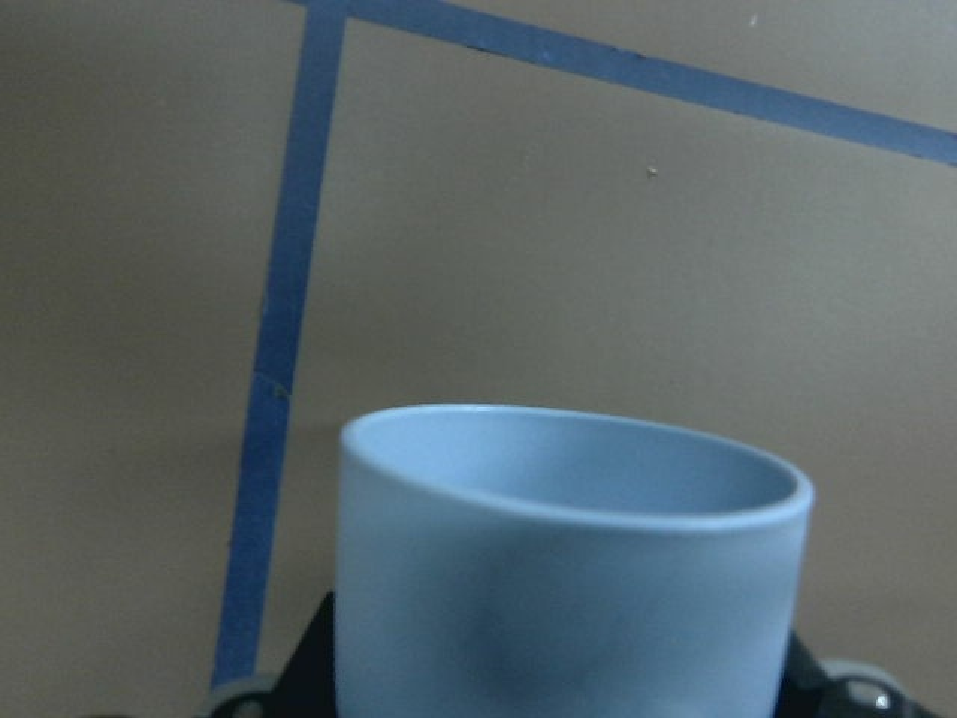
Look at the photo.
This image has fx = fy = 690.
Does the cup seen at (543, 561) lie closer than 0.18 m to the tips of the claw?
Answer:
yes
